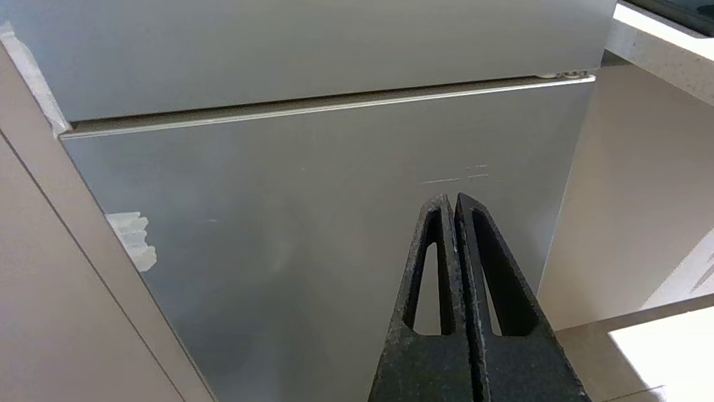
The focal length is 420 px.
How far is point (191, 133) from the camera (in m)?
0.438
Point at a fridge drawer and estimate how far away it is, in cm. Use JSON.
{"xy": [149, 48], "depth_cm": 38.2}
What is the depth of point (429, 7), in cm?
42.5
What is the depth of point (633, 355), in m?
1.146
